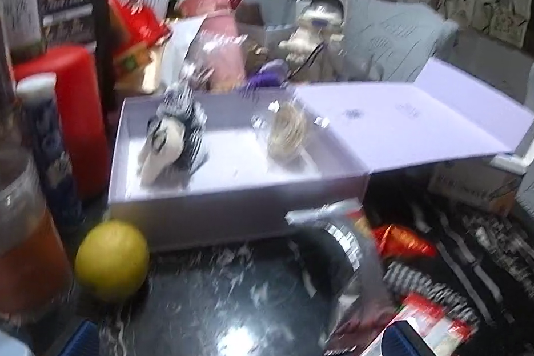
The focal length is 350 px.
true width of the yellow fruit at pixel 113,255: 2 in
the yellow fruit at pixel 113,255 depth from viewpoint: 9 in
